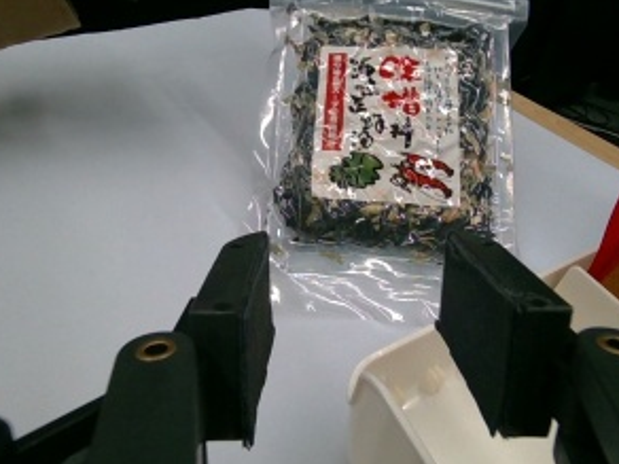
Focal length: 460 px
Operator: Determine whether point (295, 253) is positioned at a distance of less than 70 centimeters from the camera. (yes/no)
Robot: Yes
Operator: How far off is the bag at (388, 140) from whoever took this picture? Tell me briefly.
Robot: About 30 centimeters from the camera.
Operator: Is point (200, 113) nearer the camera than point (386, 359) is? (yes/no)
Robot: No
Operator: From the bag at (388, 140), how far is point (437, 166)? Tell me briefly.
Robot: Just about 4 centimeters.
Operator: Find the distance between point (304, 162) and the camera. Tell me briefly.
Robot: About 30 centimeters.
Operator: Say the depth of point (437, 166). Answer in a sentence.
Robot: Point (437, 166) sits about 30 centimeters away.
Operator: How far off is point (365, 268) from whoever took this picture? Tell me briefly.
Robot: About 30 centimeters from the camera.
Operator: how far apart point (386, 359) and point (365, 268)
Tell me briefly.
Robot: Roughly 11 centimeters in a straight line.
